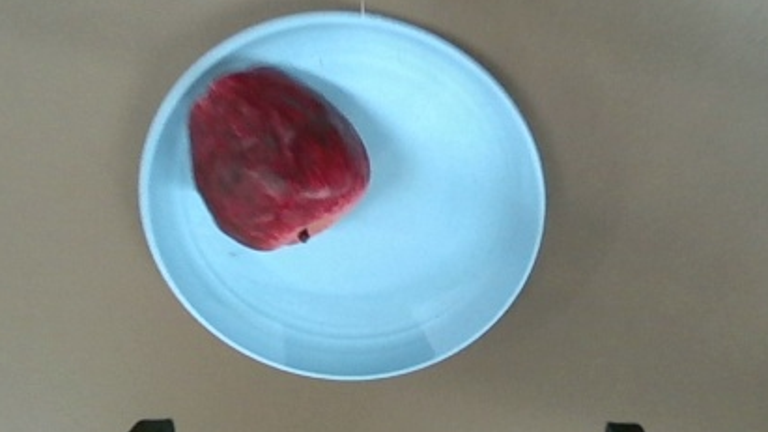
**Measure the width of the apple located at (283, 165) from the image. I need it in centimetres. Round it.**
7

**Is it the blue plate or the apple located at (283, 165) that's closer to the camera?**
apple

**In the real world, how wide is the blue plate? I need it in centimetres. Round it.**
20

